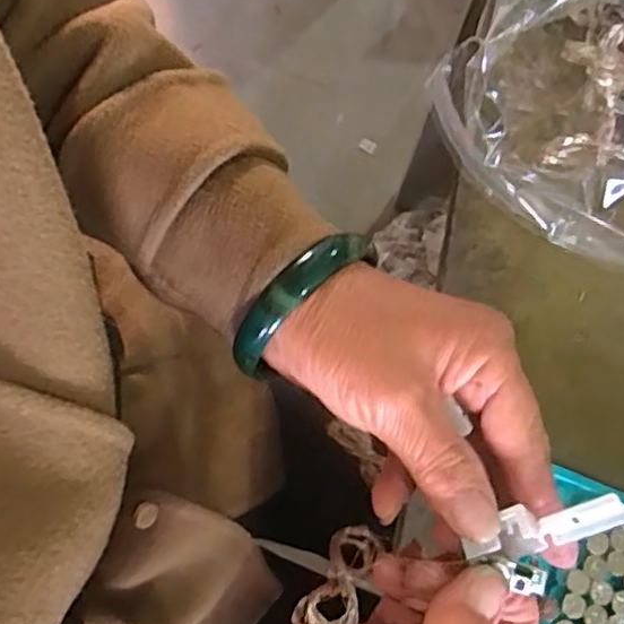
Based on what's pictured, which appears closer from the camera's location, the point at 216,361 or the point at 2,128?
the point at 2,128

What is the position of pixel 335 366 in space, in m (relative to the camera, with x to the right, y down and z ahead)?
(0.008, 0.019, 0.238)

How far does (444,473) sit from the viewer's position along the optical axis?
9.36 inches

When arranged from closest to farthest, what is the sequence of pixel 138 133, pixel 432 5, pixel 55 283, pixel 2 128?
pixel 2 128 → pixel 55 283 → pixel 138 133 → pixel 432 5

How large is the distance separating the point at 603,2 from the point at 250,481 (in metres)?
0.373

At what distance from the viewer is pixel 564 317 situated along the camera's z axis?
392 mm

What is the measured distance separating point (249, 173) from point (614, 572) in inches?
9.97

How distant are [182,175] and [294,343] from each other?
0.247 feet

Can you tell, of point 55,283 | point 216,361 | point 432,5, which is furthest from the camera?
point 432,5

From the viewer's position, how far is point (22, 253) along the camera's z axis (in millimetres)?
212

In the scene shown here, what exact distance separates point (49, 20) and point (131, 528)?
9.49 inches

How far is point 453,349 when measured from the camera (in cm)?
24.3

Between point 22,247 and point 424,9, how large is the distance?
1.162 meters

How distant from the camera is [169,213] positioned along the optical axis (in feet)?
0.873

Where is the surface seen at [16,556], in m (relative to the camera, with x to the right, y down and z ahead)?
(-0.090, 0.075, 0.208)

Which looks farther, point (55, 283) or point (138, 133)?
point (138, 133)

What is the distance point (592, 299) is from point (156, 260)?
9.76 inches

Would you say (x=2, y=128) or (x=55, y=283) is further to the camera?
(x=55, y=283)

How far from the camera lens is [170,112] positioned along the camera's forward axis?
0.275 m

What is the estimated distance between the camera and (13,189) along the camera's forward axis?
205mm

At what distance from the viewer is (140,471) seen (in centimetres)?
36.0

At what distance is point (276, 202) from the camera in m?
0.259

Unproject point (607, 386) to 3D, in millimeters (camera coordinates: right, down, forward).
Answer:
(160, 41, 380)
